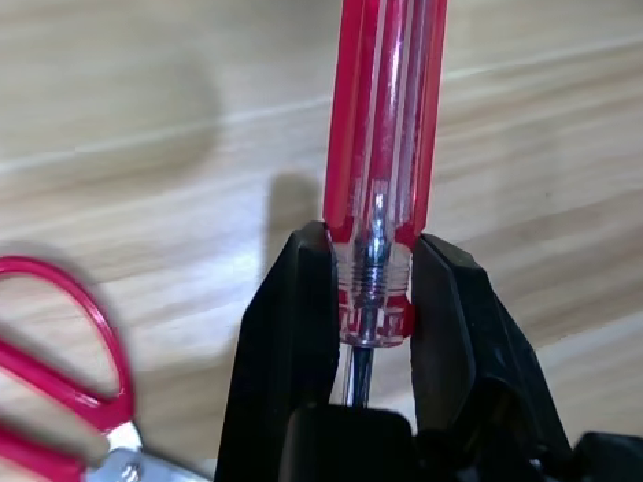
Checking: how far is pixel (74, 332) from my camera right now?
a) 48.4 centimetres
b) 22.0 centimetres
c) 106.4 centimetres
b
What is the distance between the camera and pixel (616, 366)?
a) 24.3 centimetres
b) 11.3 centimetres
a
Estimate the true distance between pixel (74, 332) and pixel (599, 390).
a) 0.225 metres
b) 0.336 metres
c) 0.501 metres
a
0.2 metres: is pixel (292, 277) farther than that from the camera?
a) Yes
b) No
b
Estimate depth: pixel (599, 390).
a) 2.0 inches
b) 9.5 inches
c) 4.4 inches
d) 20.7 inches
b
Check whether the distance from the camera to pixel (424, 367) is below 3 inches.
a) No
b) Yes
a
